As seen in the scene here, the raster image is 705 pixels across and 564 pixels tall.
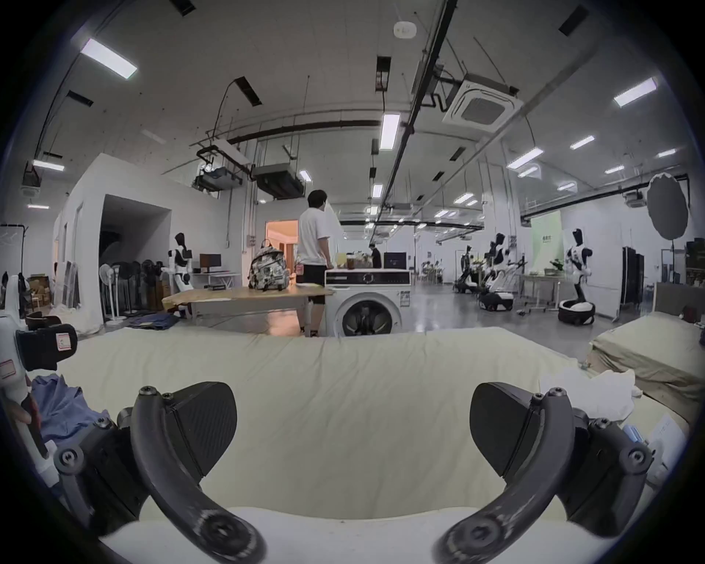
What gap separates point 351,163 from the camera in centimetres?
751.5

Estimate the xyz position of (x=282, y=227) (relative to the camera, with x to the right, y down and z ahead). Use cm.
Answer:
(-234.2, -180.5, 656.3)

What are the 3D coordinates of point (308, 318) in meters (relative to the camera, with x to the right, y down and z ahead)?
(-0.295, 0.248, 1.384)

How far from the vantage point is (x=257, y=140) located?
5.048 m

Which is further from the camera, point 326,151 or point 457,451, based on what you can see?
point 326,151

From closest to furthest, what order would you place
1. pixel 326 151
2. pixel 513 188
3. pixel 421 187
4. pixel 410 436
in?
pixel 410 436 → pixel 513 188 → pixel 326 151 → pixel 421 187

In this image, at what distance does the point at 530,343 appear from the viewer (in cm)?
62.5

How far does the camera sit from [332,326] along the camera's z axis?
143.7 cm

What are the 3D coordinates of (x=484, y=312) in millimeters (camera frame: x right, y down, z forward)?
(2646, 605, 3614)

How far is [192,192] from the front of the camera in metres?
4.193

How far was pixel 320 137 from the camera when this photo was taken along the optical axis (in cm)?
573.8

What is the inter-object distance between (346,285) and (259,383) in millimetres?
969

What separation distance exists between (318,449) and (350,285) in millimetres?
1145

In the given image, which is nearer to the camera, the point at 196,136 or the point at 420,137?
the point at 196,136

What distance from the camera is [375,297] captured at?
1.398 metres

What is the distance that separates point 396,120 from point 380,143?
86.3 centimetres

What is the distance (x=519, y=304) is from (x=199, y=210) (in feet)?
27.943

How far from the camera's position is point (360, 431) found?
32.9cm

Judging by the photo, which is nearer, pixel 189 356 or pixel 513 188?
pixel 189 356

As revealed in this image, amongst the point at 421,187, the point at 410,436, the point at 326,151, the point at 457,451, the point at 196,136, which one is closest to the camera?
the point at 457,451

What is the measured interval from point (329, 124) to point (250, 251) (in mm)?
4442

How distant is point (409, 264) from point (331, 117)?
5640mm

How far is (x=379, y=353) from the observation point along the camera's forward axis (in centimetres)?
70.3
